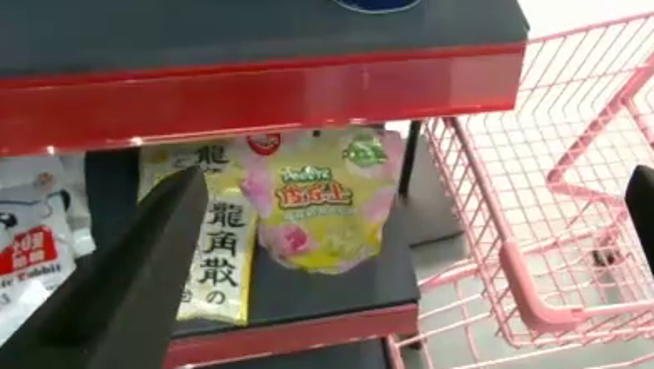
Q: Please tell me the depth of the spot at [341, 94] as seen from the camera.
A: approximately 29.5cm
Q: Tell me which of the spot at [427, 259] and the spot at [10, 82] is more distant from the lens.
A: the spot at [427, 259]
Q: Which is farther from the spot the photo was taken from, the spot at [214, 5] or the spot at [424, 212]?
A: the spot at [424, 212]
